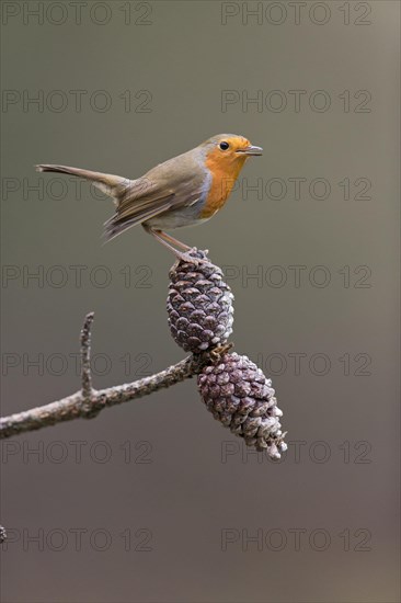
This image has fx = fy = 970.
The overall length of the pine cone at column 243, row 402 works out to 6 centimeters.
The frosted pine cone at column 198, row 305 is roughly 3 centimeters across.
Taking its longest dimension, the frosted pine cone at column 198, row 305 measures about 5 centimeters.
The span of the pine cone at column 243, row 402 from edge to edge is 3 centimeters.
The european robin is roughly 6 centimeters across.
